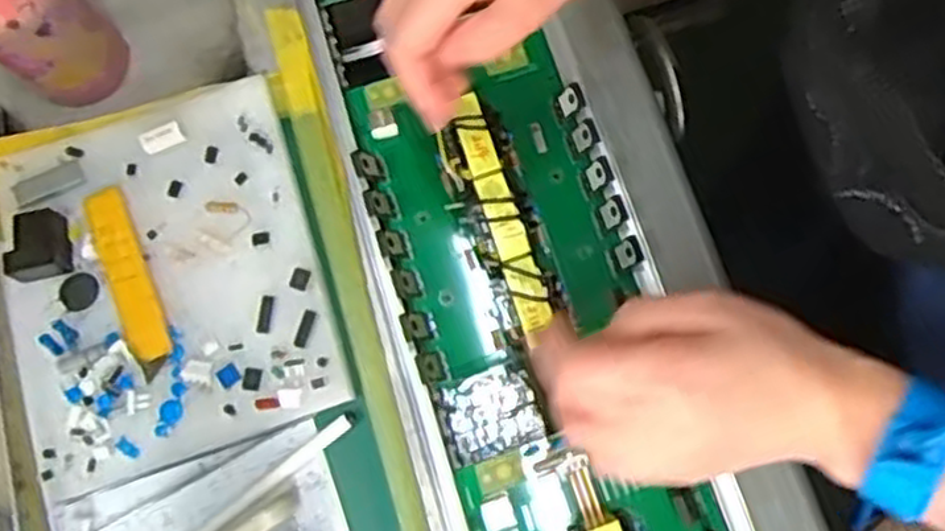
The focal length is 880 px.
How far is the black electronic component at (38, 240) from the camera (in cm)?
45.1
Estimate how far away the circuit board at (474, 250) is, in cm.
47.4
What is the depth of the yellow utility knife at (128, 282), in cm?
45.5
